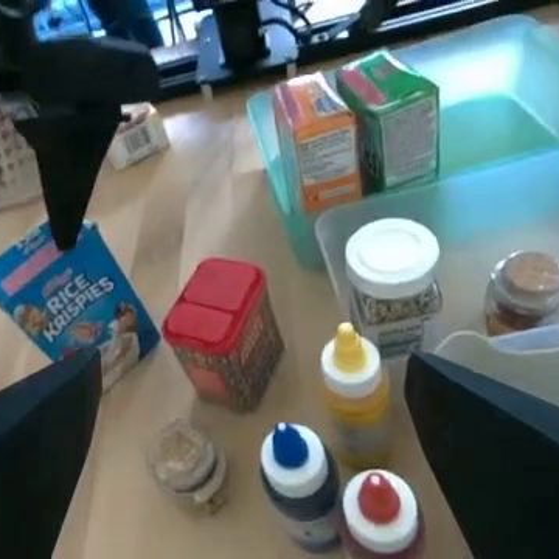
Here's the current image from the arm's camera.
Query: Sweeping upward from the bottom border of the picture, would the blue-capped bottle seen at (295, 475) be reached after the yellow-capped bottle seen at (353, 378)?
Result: no
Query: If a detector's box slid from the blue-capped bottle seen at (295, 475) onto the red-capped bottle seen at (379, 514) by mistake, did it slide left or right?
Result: right
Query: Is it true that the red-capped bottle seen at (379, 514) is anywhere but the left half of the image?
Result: yes
